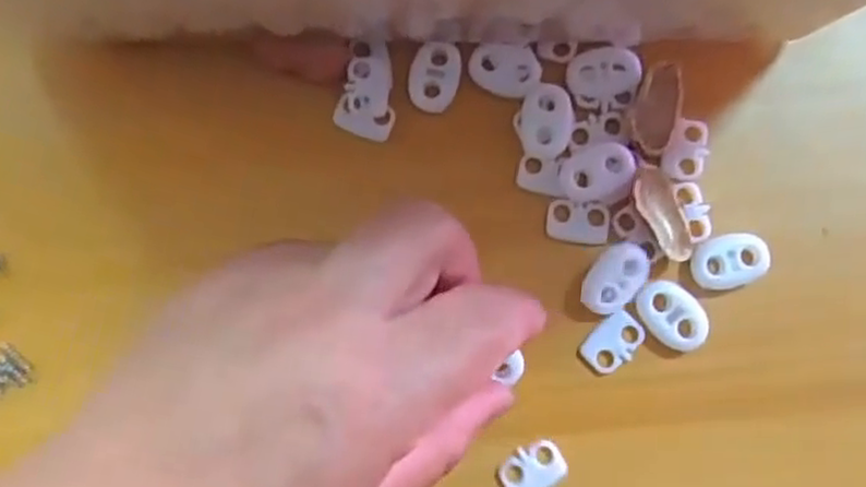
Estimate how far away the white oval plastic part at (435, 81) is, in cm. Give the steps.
Edge pixels: (435, 41), (435, 113)
Physical size ≈ 2.2 cm
Size in the image = 113 - 41 = 72 px
Focal length ≈ 770 px
Distance = focal length × physical size / size in the image = 770 × 2.2 / 72 = 23.5 cm
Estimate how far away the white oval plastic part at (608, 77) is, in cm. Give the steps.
Edge pixels: (565, 77), (641, 77)
Physical size ≈ 2.3 cm
Size in the image = 641 - 565 = 76 px
Distance = focal length × physical size / size in the image = 770 × 2.3 / 76 = 23.3 cm
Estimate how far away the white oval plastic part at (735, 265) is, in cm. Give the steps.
Edge pixels: (690, 261), (771, 261)
Physical size ≈ 2.4 cm
Size in the image = 771 - 690 = 81 px
Distance = focal length × physical size / size in the image = 770 × 2.4 / 81 = 22.8 cm
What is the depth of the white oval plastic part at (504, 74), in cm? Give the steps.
Edge pixels: (468, 71), (542, 71)
Physical size ≈ 2.2 cm
Size in the image = 542 - 468 = 74 px
Distance = focal length × physical size / size in the image = 770 × 2.2 / 74 = 22.9 cm
